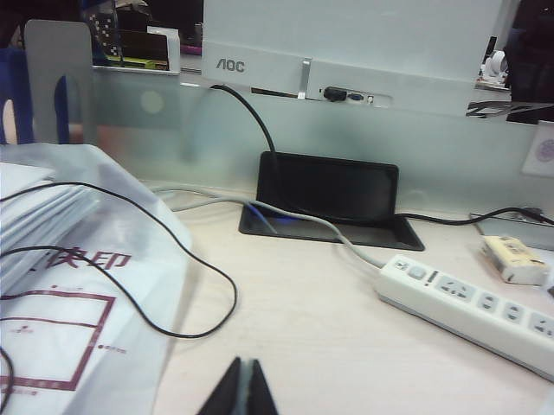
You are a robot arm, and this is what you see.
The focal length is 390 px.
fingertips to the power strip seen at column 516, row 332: 35.1cm.
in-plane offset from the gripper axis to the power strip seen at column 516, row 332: Right: 21.8cm, down: 19.3cm.
